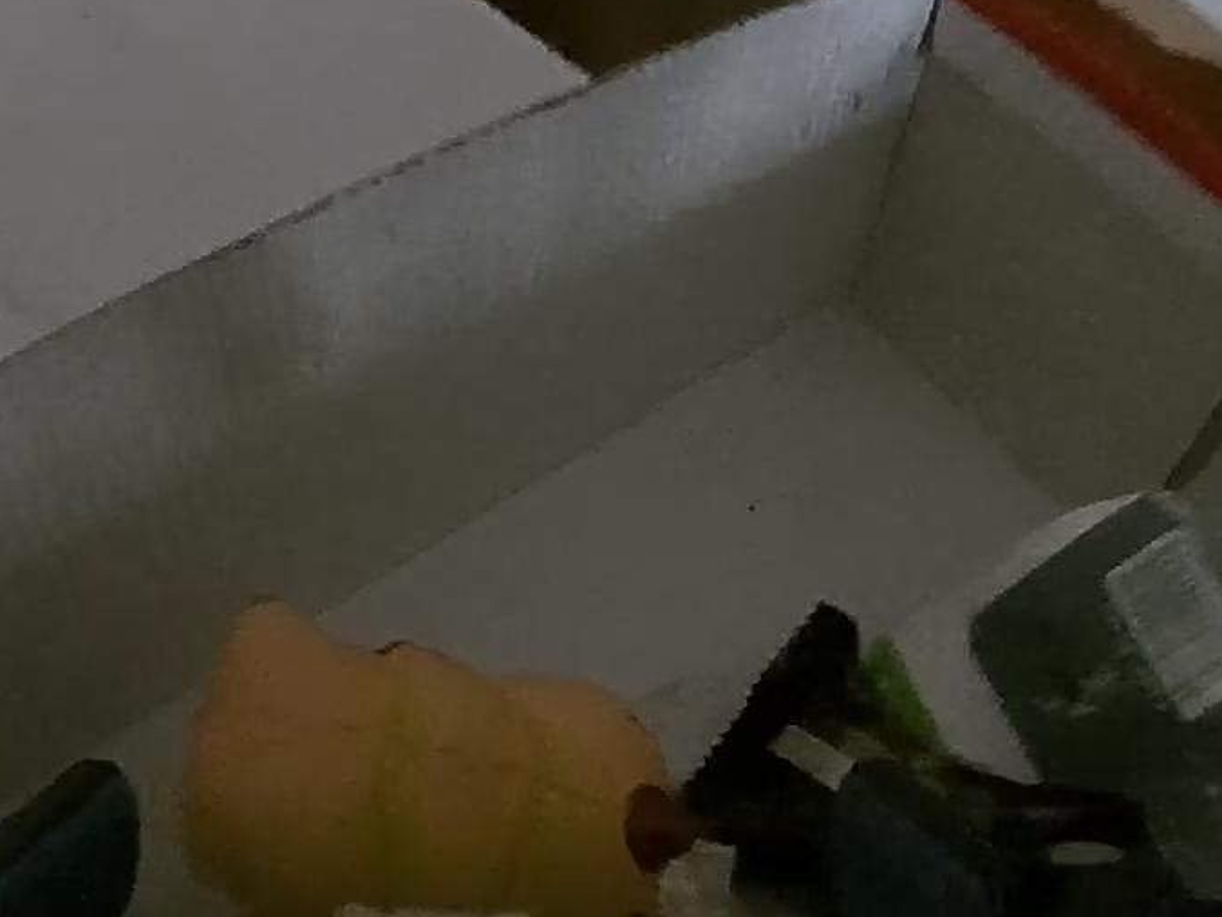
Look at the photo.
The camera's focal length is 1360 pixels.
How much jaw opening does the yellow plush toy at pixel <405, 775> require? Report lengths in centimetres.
3.8 cm
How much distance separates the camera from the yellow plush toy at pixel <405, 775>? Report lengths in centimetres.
18.7 cm
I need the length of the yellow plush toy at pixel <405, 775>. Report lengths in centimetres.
6.7 cm
